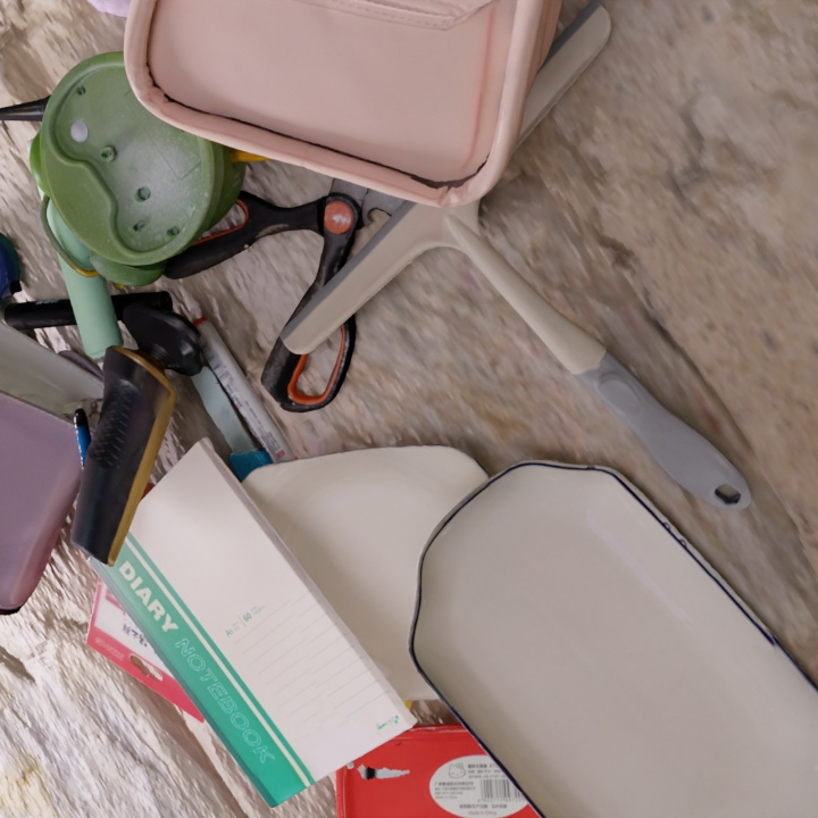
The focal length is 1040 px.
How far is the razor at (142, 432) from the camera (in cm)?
65.3
